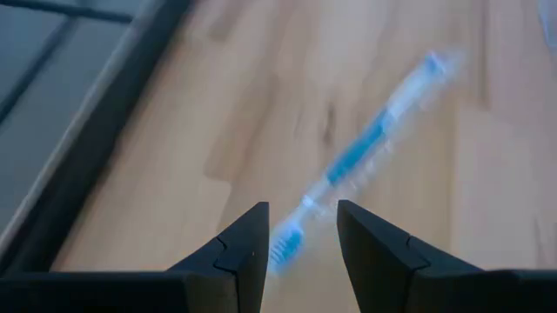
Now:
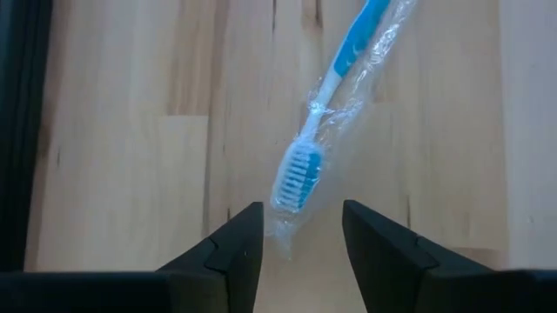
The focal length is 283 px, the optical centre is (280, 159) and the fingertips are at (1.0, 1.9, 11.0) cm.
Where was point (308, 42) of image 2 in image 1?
[317, 153]
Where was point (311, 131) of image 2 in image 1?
[300, 217]
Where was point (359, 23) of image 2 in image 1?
[353, 146]
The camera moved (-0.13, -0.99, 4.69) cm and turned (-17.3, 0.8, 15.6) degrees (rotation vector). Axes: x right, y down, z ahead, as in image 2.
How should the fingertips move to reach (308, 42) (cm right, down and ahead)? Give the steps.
Same point in image 1: (317, 153)
Lens distortion: small, but the shift is too small to rely on once the turn is undone
Depth by eye ≈ 13.2 cm
Right of the camera = (x − centre x) × depth / focal length = (308 − 280) × 13.2 / 283 = 1.3 cm
Down from the camera = (y − centre y) × depth / focal length = (42 − 159) × 13.2 / 283 = -5.5 cm
Offset = (right, down, depth) − fingertips = (1.3, -5.5, 13.2) − (1.0, 1.9, 11.0) = (0.3, -7.4, 2.2) cm
Between the fingers? no
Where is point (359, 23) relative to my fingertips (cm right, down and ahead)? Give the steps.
Same point in image 1: (353, 146)
Lens distortion: small
Corrected for the turn = (353, 146) rotated by (17.3, -0.8, -15.6) degrees = (335, 37)
Parallax in x = 335 − 359 = -24 px
Pixels from centre = 335 − 280 = 55 px
Depth = (focal length × move right − pixels from centre × move ahead) / parallax = (283 × (-0.13) − 55 × 4.69) / (-24) = (-36.79 − 257.95) / (-24) = -294.74 / (-24) = 12.3 cm
Right of the camera = (x − centre x) × depth / focal length = (359 − 280) × 12.3 / 283 = 3.4 cm
Down from the camera = (y − centre y) × depth / focal length = (23 − 159) × 12.3 / 283 = -5.9 cm
Offset = (right, down, depth) − fingertips = (3.4, -5.9, 12.3) − (1.0, 1.9, 11.0) = (2.4, -7.8, 1.3) cm
Between the fingers? no
